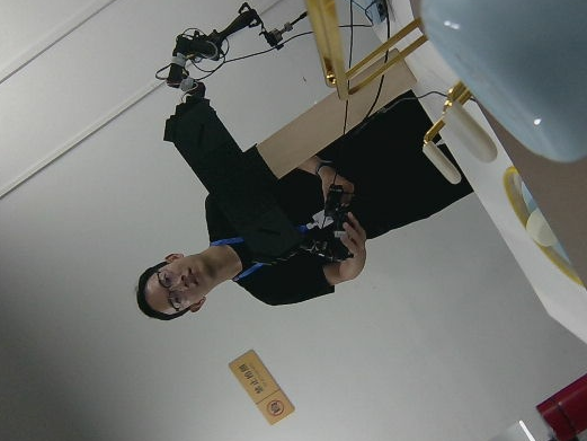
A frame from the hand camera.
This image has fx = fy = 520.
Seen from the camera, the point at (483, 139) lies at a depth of 18.1 cm.
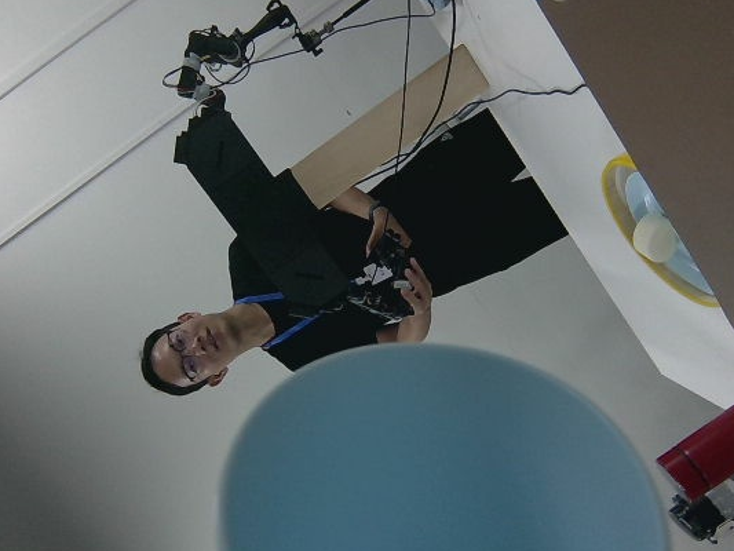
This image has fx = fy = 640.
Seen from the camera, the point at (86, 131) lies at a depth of 243.9 cm.
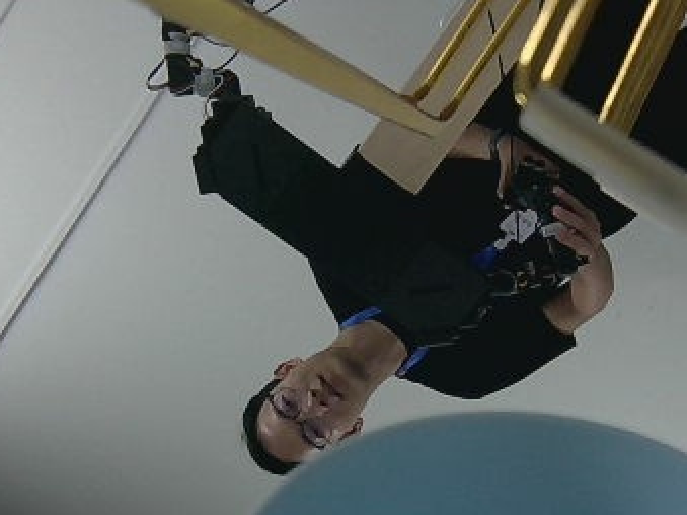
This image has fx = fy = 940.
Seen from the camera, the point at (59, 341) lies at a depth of 271.5 cm.
